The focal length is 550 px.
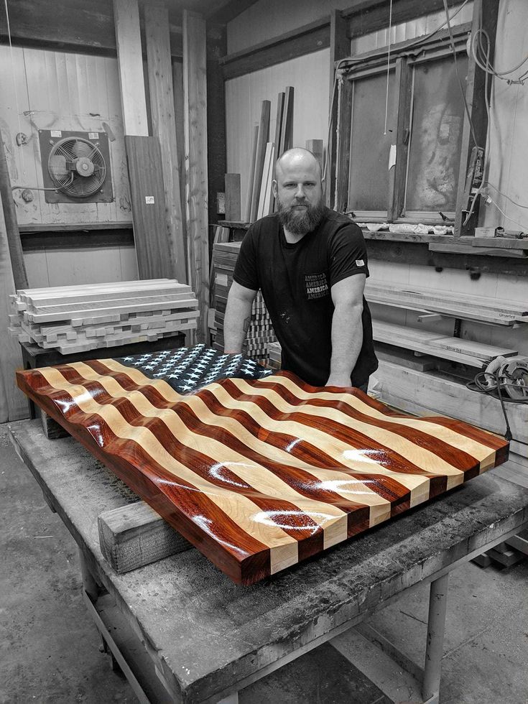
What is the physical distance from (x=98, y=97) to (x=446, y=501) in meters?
5.33

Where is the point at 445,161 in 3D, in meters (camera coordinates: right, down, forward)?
(1.19, -1.25, 3.59)

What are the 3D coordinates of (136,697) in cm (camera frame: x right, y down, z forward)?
(-49, 134, 212)

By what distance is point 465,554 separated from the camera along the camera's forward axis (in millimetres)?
1272

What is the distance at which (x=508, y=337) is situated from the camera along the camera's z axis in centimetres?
328

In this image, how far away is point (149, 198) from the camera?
535cm

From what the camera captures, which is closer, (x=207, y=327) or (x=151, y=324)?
(x=151, y=324)

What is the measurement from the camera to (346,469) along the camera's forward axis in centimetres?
134

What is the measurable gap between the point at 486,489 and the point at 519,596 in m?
1.54

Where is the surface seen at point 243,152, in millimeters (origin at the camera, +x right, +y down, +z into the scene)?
(-212, -2099, 5766)

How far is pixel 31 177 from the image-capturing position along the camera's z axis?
515 centimetres

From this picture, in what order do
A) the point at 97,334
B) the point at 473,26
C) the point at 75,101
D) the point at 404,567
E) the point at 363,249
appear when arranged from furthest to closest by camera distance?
the point at 75,101, the point at 97,334, the point at 473,26, the point at 363,249, the point at 404,567

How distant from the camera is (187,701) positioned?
2.91ft

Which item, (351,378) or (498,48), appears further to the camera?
(498,48)

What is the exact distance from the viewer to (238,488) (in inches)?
49.0

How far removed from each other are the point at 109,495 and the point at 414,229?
281 cm

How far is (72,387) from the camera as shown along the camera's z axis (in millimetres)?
1870

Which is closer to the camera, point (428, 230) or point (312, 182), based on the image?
point (312, 182)

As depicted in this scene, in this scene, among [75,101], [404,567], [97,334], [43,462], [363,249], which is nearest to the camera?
[404,567]

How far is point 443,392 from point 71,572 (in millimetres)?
2211

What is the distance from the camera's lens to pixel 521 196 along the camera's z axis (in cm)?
311

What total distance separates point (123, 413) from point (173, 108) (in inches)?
188

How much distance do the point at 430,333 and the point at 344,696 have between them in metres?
2.25
